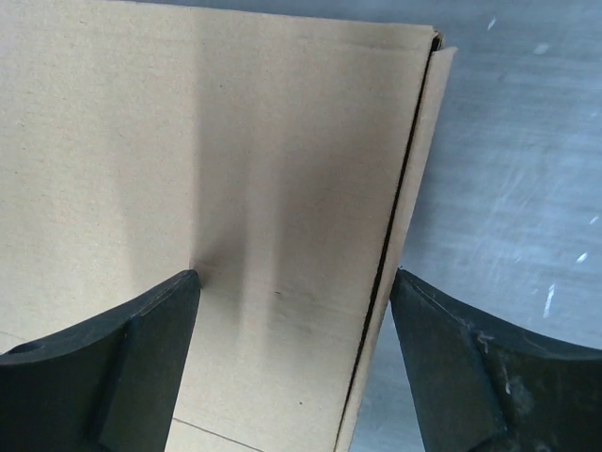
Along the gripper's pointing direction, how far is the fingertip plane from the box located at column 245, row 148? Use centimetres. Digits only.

2.5

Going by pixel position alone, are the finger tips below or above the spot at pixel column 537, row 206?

below

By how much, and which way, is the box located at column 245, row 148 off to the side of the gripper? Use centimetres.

left: 1.6

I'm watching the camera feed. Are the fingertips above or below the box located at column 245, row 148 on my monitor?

below

